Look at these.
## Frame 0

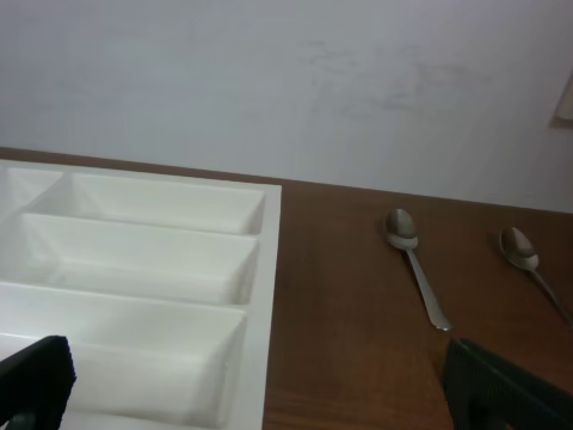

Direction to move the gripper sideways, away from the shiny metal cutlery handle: left.
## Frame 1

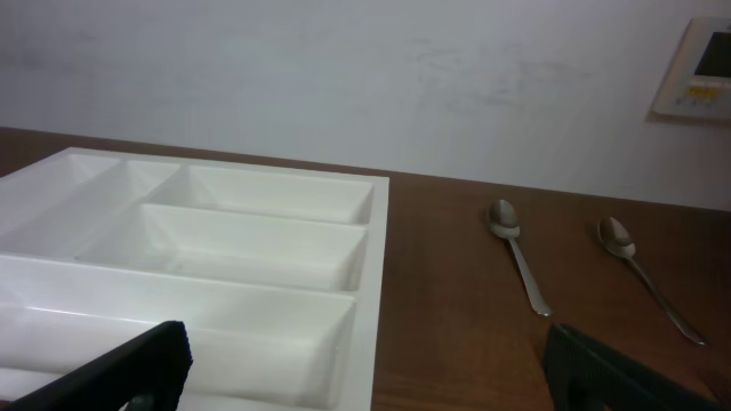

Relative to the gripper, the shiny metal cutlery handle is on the right.
